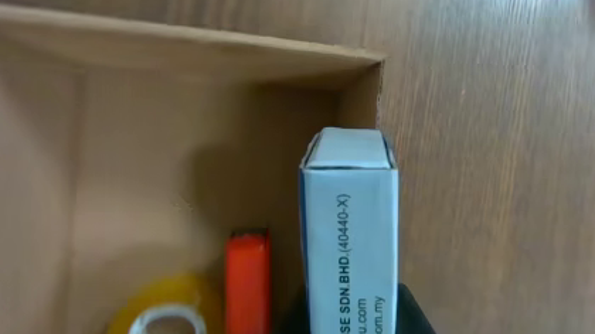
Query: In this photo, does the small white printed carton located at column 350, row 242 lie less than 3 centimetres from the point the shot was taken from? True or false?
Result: False
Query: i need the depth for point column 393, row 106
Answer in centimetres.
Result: That's 25.5 centimetres.
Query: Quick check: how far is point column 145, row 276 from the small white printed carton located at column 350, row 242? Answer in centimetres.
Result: Close to 21.1 centimetres.
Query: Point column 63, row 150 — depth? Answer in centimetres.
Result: The depth is 24.1 centimetres.
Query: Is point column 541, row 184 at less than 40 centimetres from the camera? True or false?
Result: True
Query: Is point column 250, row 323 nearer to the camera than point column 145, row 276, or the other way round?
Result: Point column 250, row 323 is closer.
